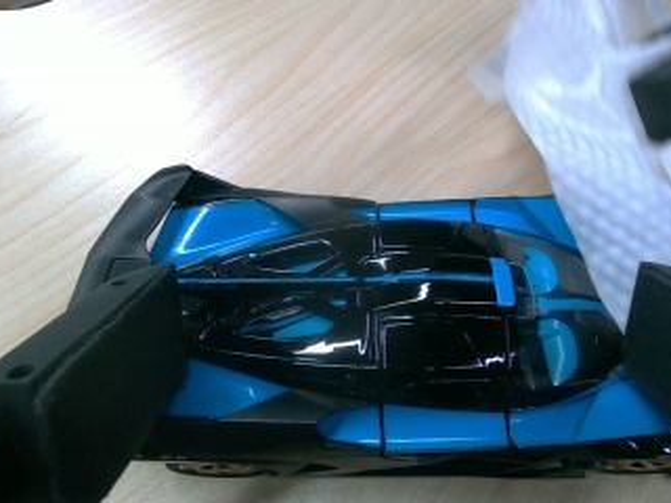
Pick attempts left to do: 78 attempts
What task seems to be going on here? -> A gripper seems to be about to pick up or set down a toy car.
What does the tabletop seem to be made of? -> Wood or a wood-look laminate
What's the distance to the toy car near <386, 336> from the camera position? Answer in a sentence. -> I'd estimate 9.2 cm.
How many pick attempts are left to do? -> 78 attempts
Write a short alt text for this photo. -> Blue and black toy car between gripper jaws
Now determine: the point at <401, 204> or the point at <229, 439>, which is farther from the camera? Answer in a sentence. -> The more distant is the point at <401, 204>.
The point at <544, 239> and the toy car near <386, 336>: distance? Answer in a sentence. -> They're about 4.8 cm apart.
